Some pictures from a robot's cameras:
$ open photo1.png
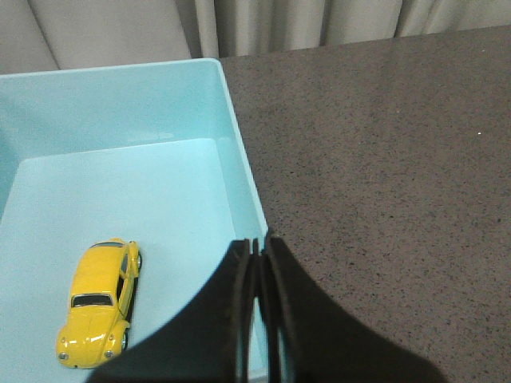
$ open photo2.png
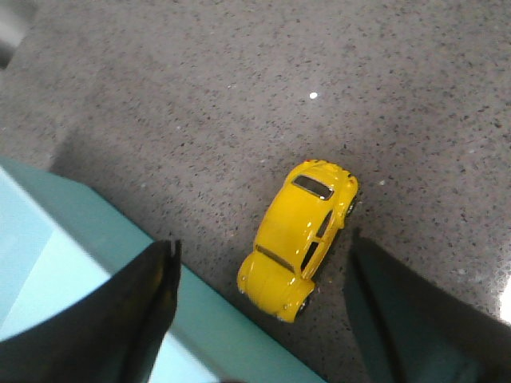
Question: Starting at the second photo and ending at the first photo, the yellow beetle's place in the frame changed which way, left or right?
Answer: Left

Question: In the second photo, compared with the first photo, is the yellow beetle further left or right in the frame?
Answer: Right

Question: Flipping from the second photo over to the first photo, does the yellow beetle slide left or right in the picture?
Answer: Left

